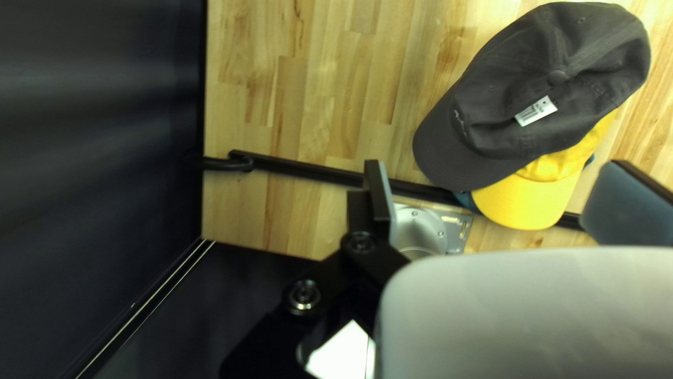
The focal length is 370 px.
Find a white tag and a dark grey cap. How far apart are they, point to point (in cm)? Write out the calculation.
White tag: at (543, 107), depth ≈ 42.7 cm
Dark grey cap: at (569, 54), depth ≈ 37.5 cm
Gap in the image plane ≈ 4.3 cm
Depth gap = 42.7 − 37.5 = 5.2 cm
Distance = √(gap in the image plane² + depth gap²) = √(4.3² + 5.2²) = 6.7 cm
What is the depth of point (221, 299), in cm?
86.8
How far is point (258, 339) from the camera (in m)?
0.09
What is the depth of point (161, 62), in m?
0.60
